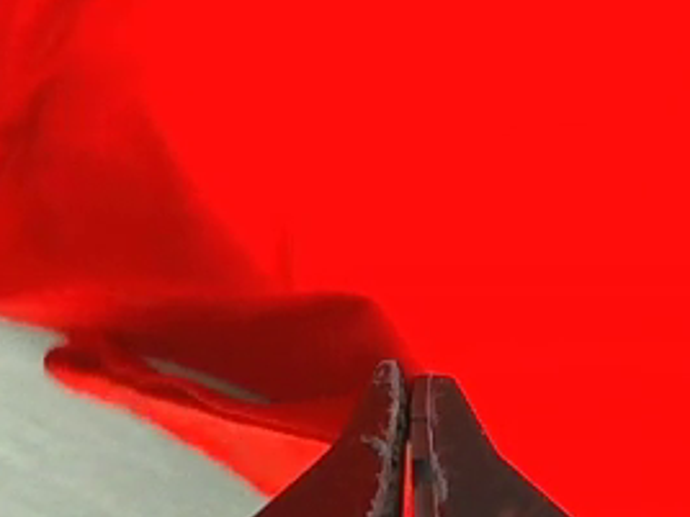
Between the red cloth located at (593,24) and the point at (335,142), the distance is 12.5 centimeters.
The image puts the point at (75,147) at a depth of 27.8 centimeters.
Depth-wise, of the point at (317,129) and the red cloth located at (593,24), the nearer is the point at (317,129).
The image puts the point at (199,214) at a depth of 29.7 centimeters.
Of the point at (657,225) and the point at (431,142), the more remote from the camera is the point at (657,225).
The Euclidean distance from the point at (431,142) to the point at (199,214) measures 9.1 centimeters.
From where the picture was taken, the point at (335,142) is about 32.4 centimeters away.
